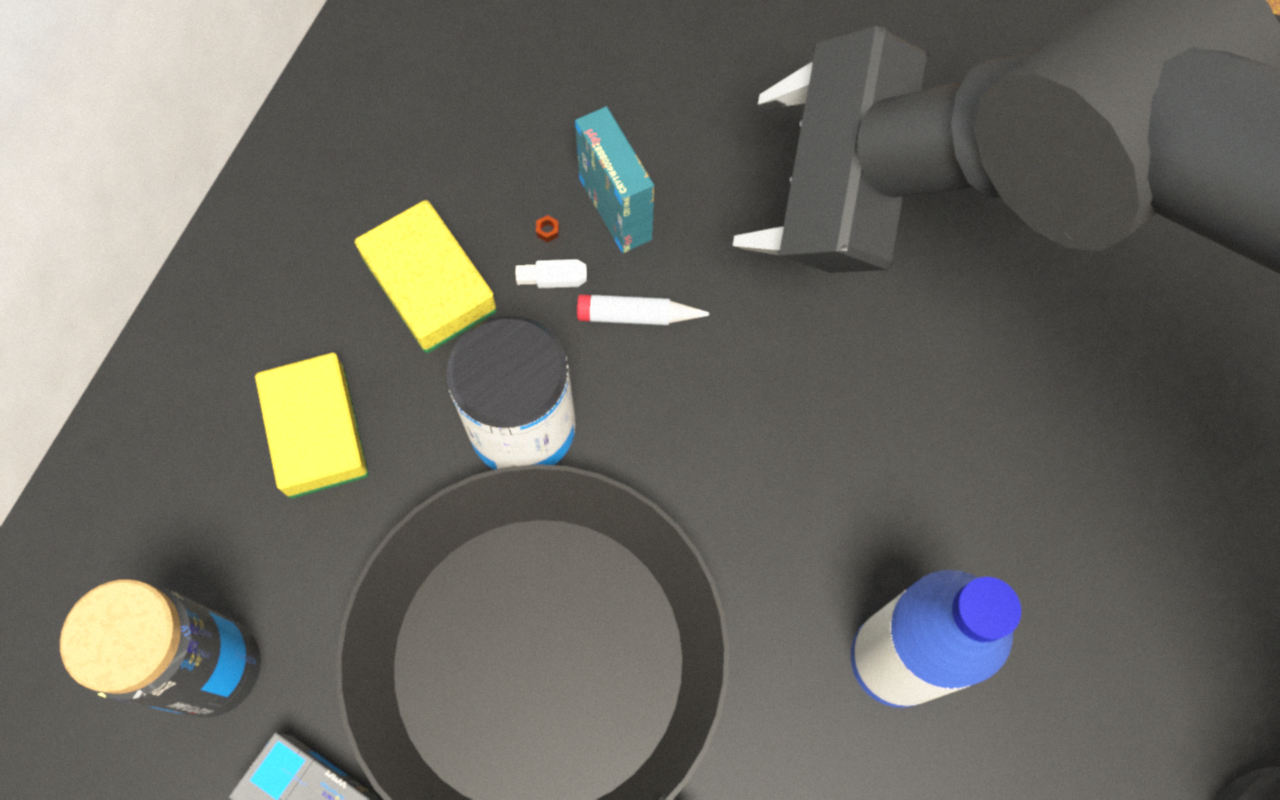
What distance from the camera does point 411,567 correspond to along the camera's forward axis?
2.342 feet

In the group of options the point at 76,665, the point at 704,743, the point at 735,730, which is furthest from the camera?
the point at 735,730

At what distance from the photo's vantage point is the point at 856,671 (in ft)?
2.307

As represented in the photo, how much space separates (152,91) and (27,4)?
167 millimetres

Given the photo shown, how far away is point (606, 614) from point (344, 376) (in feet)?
0.815

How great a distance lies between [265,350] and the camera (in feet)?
2.580

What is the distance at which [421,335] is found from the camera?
760mm

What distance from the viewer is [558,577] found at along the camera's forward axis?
2.387ft

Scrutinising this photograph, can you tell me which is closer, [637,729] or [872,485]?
[637,729]

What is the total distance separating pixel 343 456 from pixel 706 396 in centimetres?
25.3

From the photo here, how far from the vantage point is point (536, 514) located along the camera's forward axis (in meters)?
0.737

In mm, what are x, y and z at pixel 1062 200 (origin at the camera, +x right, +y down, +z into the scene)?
(189, -89, 489)

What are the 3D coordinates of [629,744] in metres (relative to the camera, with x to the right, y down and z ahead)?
(-0.007, 0.217, 0.691)

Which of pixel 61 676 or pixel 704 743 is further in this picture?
pixel 61 676

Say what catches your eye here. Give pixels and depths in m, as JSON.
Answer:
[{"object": "pan", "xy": [533, 645], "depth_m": 0.712}, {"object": "can", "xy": [513, 392], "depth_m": 0.660}]

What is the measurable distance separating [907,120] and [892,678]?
31.4cm

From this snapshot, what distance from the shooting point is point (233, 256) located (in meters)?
0.813

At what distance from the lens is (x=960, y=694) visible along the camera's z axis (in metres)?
0.708
